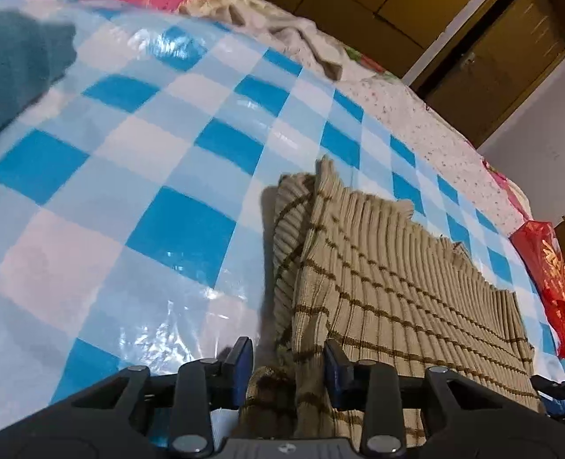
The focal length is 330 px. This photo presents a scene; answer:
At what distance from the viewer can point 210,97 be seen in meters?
0.298

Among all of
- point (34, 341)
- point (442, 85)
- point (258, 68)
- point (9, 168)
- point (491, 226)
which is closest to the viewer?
point (34, 341)

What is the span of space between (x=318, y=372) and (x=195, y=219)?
0.115 meters

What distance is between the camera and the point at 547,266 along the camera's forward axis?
56.5cm

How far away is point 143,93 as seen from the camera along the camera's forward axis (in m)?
0.253

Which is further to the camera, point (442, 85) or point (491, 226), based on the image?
point (442, 85)

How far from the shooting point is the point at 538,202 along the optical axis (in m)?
1.884

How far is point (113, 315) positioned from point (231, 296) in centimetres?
6.7

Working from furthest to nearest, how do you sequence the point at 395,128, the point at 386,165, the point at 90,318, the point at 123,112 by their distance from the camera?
the point at 395,128
the point at 386,165
the point at 123,112
the point at 90,318

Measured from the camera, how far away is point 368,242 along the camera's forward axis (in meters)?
0.272

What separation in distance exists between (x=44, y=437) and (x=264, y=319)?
141 mm

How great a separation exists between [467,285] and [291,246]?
249 mm

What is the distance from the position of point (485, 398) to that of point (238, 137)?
10.45 inches

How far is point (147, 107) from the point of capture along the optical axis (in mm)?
244

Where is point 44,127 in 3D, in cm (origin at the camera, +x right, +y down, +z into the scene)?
(-16.8, -7.8, 18.1)

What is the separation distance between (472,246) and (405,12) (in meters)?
1.915

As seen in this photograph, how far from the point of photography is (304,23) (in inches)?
23.49

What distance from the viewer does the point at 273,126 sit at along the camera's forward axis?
325 millimetres

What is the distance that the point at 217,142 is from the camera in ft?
0.856

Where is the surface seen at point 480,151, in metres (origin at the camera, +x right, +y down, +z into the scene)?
(1.895, -0.808, 2.716)

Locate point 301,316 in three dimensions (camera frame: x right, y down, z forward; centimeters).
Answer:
(1.0, 4.5, 16.4)

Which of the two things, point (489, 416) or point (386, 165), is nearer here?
point (489, 416)
